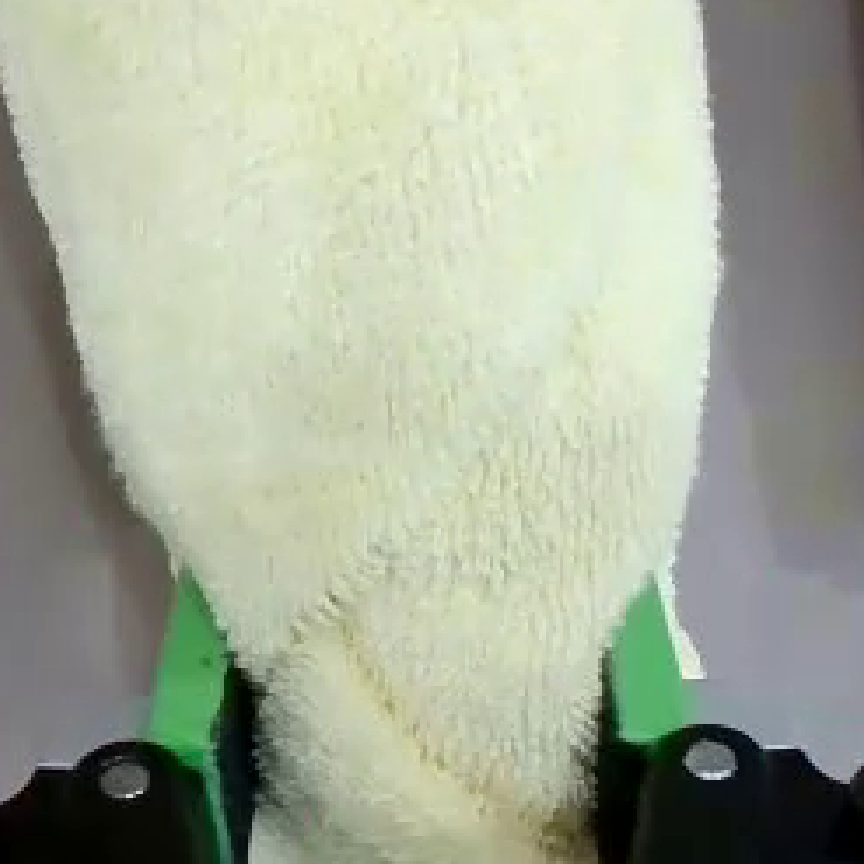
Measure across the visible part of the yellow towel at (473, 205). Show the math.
Real span: about 6.3 cm
Edge pixels: (53, 248), (714, 182)
Apparent span = sqrt((714 - 53)^2 + (248 - 182)^2) = 664 px
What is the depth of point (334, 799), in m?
0.120
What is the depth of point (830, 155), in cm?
24.3
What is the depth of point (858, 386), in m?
0.258
